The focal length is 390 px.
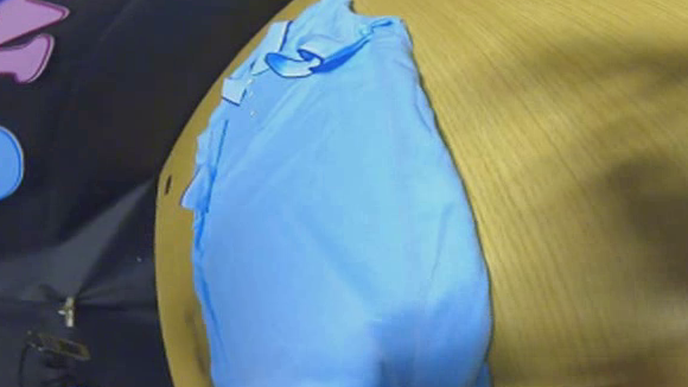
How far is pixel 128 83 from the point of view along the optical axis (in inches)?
23.38

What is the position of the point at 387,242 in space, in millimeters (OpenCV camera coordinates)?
(24, 31, 207)

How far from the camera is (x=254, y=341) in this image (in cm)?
32.3

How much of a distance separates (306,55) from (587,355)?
327 mm

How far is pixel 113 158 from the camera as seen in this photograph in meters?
0.731

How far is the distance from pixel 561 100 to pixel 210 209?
427 millimetres

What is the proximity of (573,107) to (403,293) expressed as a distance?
0.447 ft

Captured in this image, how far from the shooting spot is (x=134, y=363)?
858 millimetres

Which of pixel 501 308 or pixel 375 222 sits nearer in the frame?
pixel 501 308

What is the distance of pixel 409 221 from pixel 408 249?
0.057 ft

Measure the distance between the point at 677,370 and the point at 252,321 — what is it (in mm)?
333

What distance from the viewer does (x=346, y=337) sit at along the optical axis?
0.217 meters

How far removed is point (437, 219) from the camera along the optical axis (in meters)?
0.184

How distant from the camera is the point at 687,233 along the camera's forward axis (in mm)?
97

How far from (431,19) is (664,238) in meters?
0.214

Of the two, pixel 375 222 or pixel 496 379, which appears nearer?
pixel 496 379

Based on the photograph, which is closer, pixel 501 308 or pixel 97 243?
pixel 501 308

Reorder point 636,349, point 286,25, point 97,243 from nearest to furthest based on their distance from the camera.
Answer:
point 636,349 < point 286,25 < point 97,243

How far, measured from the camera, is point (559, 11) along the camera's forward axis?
161mm

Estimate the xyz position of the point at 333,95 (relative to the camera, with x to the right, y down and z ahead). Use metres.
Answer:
(-0.010, -0.089, 0.295)

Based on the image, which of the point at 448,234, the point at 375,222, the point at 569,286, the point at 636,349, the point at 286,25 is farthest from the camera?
the point at 286,25

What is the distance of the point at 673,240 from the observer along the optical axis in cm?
10.1

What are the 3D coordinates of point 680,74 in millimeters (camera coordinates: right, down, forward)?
(137, -69, 107)
